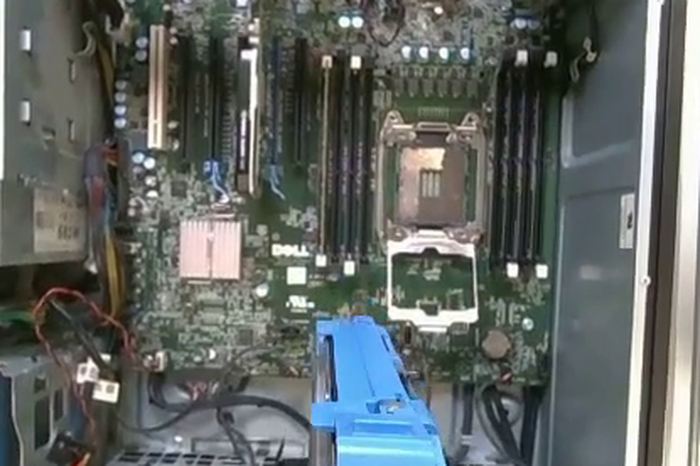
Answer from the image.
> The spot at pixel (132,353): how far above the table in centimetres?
2.4cm.
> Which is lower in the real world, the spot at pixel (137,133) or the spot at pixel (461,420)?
The spot at pixel (461,420).
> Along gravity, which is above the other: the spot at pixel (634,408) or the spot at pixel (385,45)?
The spot at pixel (634,408).
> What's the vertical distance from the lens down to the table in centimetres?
51.1cm.
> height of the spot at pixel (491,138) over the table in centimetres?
2.1cm.
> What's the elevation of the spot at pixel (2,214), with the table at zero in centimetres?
16.2cm.
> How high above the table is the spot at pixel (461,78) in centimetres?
2.3cm.
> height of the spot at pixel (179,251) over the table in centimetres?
2.0cm.
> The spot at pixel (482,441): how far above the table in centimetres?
0.0cm.
